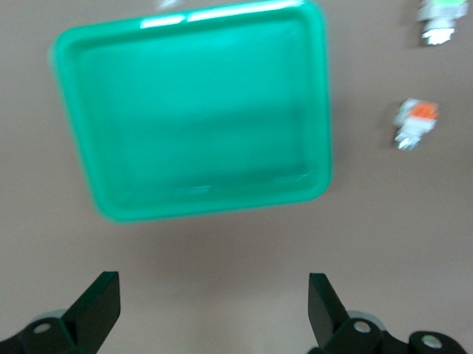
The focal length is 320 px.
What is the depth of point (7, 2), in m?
0.388
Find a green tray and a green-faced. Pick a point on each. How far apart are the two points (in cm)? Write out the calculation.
Green tray: pixel (320, 106), depth ≈ 40.7 cm
Green-faced: pixel (441, 11), depth ≈ 38.0 cm
Gap in the image plane ≈ 17.8 cm
Depth gap = 40.7 - 38.0 = 2.7 cm
Distance = sqrt(gap in the image plane^2 + depth gap^2) = sqrt(17.8^2 + 2.7^2) = 18.0 cm
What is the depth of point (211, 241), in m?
0.506
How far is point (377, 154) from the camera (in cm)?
46.0
